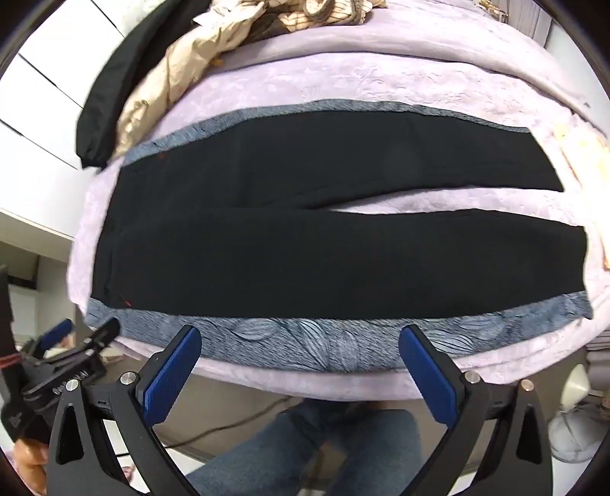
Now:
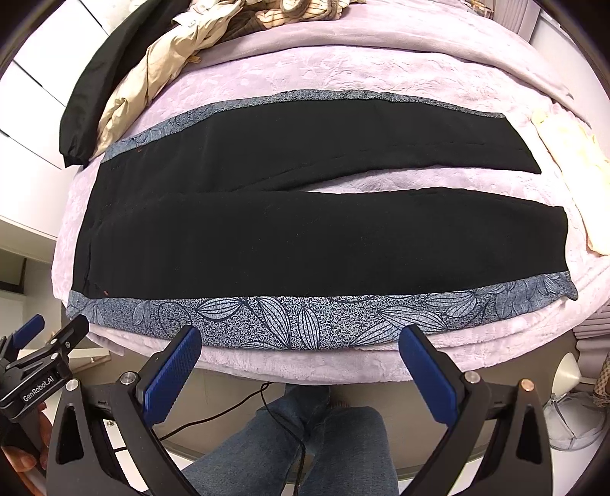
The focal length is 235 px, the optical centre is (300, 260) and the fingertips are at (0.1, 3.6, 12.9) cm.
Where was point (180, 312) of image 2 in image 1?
[213, 330]
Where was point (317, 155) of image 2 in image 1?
[353, 172]
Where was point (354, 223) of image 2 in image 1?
[393, 247]
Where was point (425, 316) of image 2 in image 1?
[458, 339]
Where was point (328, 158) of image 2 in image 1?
[365, 176]
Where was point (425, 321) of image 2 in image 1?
[458, 344]
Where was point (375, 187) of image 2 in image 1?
[412, 208]
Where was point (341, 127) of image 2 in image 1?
[377, 143]
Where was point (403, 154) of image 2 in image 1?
[438, 173]
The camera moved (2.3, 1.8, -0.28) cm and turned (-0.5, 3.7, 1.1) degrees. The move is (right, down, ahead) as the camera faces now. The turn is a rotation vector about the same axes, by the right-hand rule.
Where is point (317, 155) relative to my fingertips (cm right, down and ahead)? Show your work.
Match in image 1: (353, 172)
Lens distortion: too large to triangulate
Estimated depth ~ 23.3 cm
Right of the camera ~ 1.8 cm
Down from the camera ~ -11.3 cm
Offset = (right, down, depth) - fingertips = (1.8, -11.3, 23.3) - (0.1, 3.6, 12.9) = (1.7, -14.9, 10.4) cm
Between the fingers? no
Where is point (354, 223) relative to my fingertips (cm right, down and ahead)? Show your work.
Match in image 1: (393, 247)
Lens distortion: too large to triangulate
Estimated depth ~ 20.7 cm
Right of the camera = (x - centre x) * depth / focal length = (354 - 300) * 20.7 / 235 = 4.8 cm
Down from the camera = (y - centre y) * depth / focal length = (223 - 260) * 20.7 / 235 = -3.3 cm
Offset = (right, down, depth) - fingertips = (4.8, -3.3, 20.7) - (0.1, 3.6, 12.9) = (4.7, -6.9, 7.8) cm
Between the fingers? no
